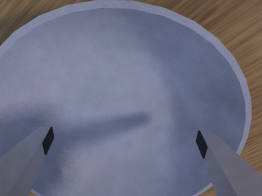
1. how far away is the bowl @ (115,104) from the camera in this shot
0.147 m
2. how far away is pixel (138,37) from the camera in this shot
0.116 m
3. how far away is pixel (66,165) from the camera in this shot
0.161 m
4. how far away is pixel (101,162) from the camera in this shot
0.170 m
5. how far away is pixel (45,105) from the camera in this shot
0.142 m
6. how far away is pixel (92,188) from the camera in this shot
0.166 m
